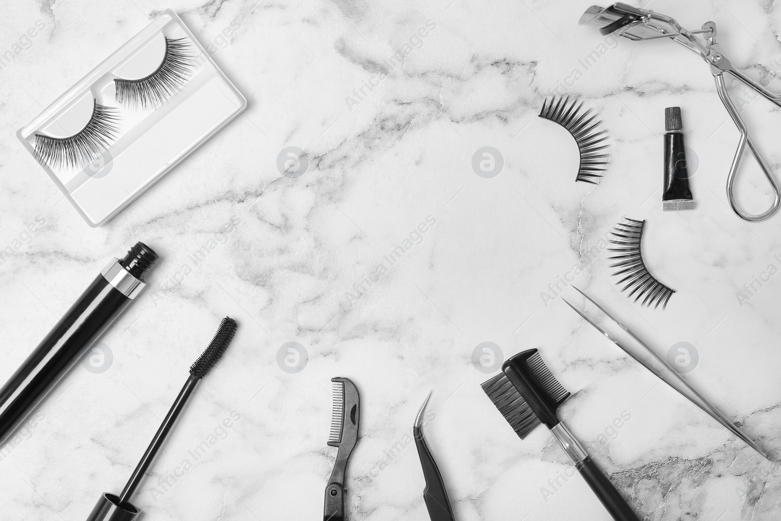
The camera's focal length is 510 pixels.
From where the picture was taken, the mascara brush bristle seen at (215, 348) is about 21 centimetres away.
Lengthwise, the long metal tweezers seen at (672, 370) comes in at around 11 centimetres.
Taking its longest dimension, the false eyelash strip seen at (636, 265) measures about 4 centimetres.
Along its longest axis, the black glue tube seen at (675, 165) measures 4 centimetres.
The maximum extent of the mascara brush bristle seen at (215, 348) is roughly 3 centimetres.
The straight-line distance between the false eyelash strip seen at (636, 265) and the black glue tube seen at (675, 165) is 4 centimetres.
